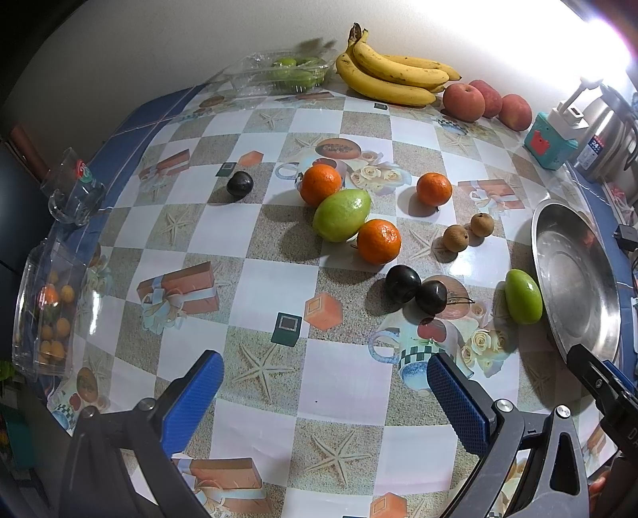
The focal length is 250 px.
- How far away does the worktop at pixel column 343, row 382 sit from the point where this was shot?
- About 0.17 m.
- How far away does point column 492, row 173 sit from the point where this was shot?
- About 0.25 m.
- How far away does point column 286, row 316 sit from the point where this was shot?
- About 0.19 m.
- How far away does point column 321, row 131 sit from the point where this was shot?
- About 0.27 m.
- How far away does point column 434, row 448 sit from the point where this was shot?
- About 0.15 m.
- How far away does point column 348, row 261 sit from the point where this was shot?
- About 0.21 m.
